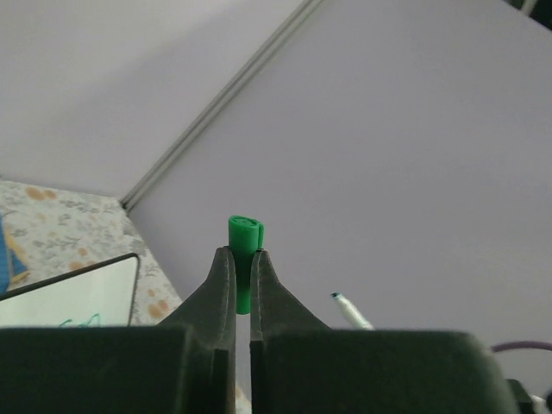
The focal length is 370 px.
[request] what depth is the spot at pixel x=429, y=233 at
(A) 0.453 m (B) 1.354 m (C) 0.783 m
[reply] C
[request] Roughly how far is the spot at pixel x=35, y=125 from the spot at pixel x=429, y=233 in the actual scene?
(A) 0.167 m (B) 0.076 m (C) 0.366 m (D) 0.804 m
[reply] D
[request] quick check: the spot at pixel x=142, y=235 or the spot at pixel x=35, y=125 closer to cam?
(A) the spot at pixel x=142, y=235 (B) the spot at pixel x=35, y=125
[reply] B
